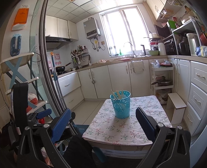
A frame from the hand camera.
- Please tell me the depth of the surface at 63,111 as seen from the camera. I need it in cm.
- It's 59.4 centimeters away.
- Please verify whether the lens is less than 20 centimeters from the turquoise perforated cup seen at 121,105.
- no
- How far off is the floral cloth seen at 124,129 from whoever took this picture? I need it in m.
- Roughly 0.397 meters.
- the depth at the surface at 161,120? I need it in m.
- 0.345 meters.
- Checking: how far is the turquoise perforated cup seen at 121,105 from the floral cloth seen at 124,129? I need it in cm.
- Around 14.4 centimeters, point to point.
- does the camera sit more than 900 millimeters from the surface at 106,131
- no
